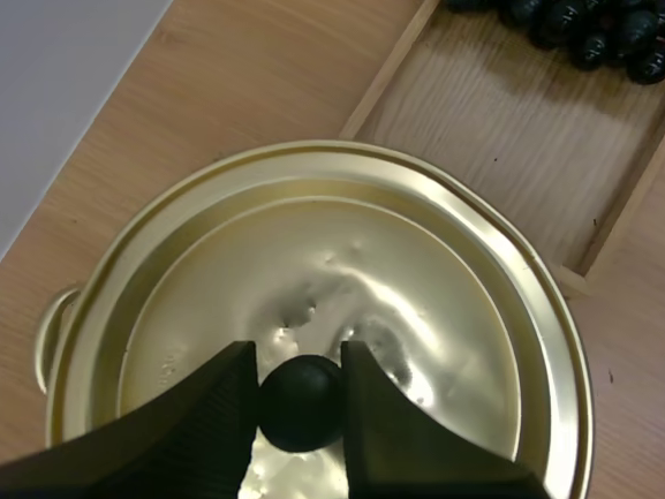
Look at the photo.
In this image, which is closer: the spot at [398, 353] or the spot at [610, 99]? the spot at [398, 353]
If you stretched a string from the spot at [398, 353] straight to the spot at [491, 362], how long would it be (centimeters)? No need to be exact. 3 centimeters
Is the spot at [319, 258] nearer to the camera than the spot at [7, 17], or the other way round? the spot at [319, 258]
